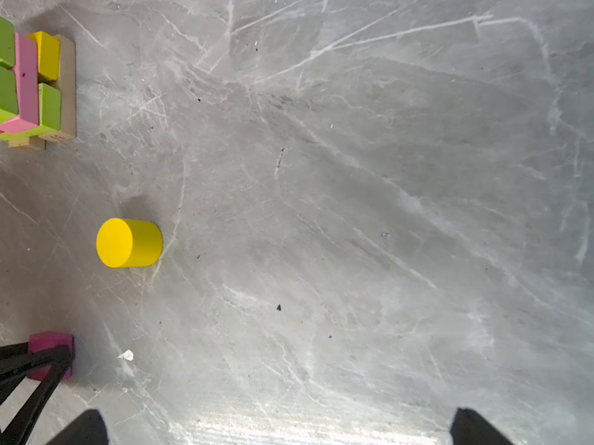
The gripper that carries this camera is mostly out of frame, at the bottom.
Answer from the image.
Could you estimate how far the yellow cylinder is from the fingertips of the gripper?
A) 6.4 in
B) 2.0 in
C) 1.1 in
D) 3.6 in
A)
Would you say the end effector should go up or down, in its camera view, to point directly at the multicoloured wood-block tower?
A) down
B) up
B)
The multicoloured wood-block tower — how far ahead of the fingertips along the approach axis?
A) 7.8 in
B) 16.3 in
C) 3.7 in
A)
